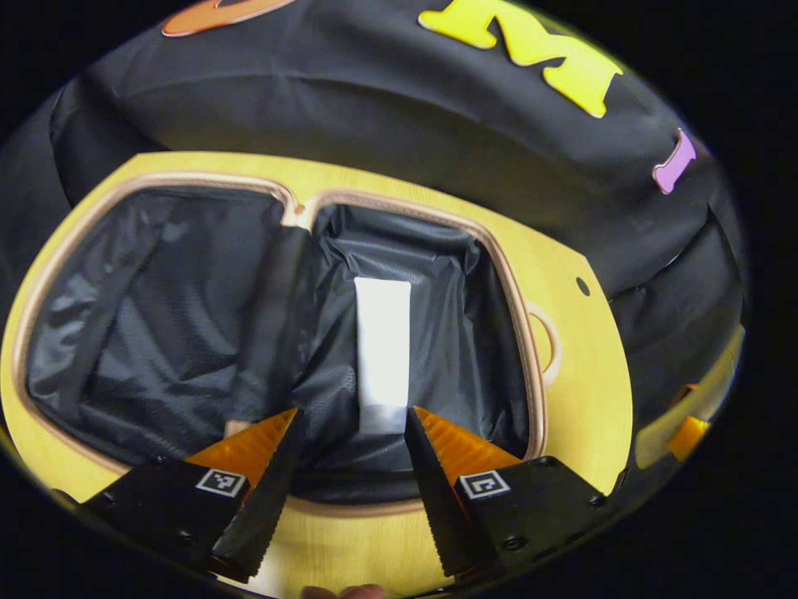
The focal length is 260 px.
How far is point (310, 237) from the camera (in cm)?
21.0
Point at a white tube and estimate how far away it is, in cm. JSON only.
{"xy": [381, 294], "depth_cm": 26.4}
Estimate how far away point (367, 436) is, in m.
0.185
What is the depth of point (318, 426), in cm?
18.3
